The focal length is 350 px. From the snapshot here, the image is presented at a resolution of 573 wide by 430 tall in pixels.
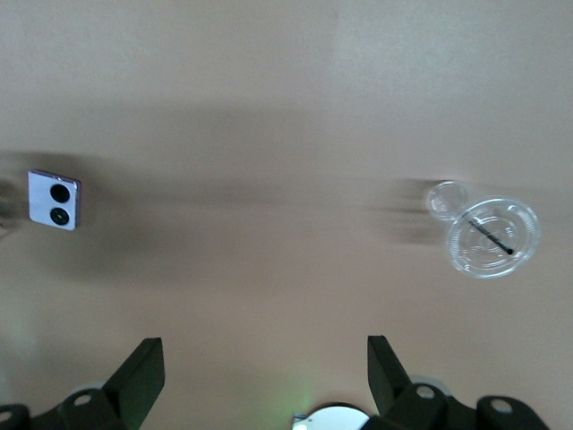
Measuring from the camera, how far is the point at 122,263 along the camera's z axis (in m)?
0.590

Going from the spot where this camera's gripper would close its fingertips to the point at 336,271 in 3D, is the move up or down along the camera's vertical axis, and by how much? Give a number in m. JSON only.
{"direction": "down", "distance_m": 0.031}

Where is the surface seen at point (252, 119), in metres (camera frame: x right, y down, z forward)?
(-0.050, -0.136, 0.487)

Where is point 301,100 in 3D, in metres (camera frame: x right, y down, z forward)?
(0.017, -0.158, 0.474)

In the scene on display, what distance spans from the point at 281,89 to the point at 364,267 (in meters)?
0.301

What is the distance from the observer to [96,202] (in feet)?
1.811

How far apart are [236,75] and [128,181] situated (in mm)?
234

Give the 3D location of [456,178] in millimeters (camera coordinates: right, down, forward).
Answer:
(242, -54, 497)

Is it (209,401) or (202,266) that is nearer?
(202,266)

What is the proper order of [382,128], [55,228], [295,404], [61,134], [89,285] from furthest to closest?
[295,404]
[89,285]
[55,228]
[61,134]
[382,128]

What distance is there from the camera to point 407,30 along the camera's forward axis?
0.434m

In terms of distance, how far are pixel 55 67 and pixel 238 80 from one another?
0.854 ft

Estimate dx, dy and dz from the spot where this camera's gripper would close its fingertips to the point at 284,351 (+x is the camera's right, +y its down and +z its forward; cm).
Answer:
(0.3, 18.8, 47.1)

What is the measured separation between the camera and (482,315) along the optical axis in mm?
578

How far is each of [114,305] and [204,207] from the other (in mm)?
269

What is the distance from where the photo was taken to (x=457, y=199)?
1.656 ft

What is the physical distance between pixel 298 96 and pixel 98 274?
45.6 centimetres

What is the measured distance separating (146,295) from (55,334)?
22.1 centimetres

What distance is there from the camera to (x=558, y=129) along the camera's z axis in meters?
0.463

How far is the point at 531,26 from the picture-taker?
1.387 feet

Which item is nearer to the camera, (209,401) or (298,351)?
(298,351)

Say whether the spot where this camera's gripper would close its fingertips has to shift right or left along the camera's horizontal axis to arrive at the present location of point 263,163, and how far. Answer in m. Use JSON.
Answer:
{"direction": "left", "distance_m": 0.026}

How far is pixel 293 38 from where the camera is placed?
44.7cm

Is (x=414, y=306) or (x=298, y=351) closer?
(x=414, y=306)

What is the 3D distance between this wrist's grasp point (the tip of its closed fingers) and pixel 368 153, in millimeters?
383

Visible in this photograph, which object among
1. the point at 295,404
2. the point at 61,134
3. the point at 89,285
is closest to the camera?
the point at 61,134

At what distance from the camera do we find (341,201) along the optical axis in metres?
0.522
